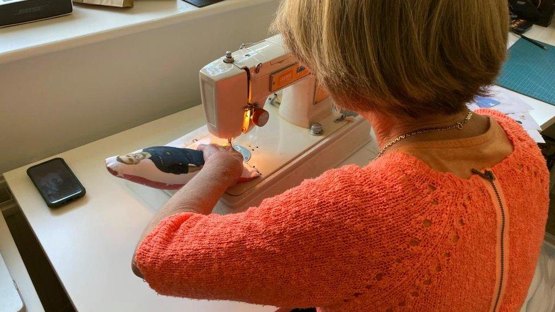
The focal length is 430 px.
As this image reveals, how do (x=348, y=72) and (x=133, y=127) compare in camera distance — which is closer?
(x=348, y=72)

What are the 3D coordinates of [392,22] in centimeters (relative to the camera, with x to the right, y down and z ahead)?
(15, -18, 56)

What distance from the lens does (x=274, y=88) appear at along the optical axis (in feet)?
3.33

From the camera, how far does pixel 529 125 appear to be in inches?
51.8

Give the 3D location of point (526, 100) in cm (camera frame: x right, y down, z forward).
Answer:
(84, -19, 143)

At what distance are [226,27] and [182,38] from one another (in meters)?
0.19

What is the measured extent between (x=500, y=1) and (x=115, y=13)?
3.45ft

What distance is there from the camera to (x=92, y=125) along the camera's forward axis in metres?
1.38

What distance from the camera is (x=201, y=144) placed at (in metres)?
1.05

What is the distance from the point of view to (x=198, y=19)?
1.45m

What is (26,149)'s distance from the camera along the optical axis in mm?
1275

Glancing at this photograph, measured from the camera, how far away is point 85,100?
132 centimetres

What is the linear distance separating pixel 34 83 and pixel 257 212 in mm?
887

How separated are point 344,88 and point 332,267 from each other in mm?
271

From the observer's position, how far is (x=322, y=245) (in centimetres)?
59

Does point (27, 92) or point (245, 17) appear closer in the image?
point (27, 92)

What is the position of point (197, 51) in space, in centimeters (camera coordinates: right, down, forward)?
(-29, -37, 152)

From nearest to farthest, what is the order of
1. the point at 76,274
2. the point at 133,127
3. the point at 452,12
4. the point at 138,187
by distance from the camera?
the point at 452,12 → the point at 76,274 → the point at 138,187 → the point at 133,127

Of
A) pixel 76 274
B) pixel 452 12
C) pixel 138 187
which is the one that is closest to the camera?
pixel 452 12

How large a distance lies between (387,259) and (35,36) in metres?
1.04

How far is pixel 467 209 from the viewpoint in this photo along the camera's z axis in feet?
1.98

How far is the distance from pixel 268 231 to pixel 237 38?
117 cm

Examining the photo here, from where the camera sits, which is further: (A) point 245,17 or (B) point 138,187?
(A) point 245,17
